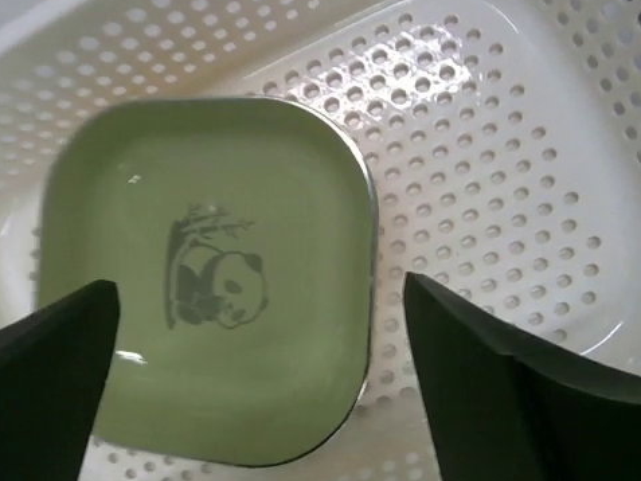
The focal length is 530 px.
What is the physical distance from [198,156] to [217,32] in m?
0.055

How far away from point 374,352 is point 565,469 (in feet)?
0.601

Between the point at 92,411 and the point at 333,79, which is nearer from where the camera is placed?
the point at 92,411

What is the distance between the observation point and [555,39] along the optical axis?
232 millimetres

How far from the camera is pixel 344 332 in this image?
231 millimetres

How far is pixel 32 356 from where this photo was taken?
95 mm

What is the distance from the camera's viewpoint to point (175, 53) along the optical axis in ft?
0.746

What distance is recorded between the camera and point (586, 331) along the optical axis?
0.238m

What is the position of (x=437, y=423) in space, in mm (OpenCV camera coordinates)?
(27, 42, 126)

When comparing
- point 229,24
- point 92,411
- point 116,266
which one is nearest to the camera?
point 92,411

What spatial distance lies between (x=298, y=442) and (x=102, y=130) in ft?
0.510

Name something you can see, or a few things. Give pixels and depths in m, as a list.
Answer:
- green plate (203,350): 0.247 m
- white plastic bin (492,135): 0.243 m

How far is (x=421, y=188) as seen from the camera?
247mm

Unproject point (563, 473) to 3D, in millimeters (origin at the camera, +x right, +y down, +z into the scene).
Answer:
(31, 29, 70)

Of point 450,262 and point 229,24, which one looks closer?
point 229,24

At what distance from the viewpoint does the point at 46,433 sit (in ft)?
0.330

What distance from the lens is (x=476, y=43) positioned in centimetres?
24.1

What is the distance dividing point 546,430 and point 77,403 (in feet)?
0.310
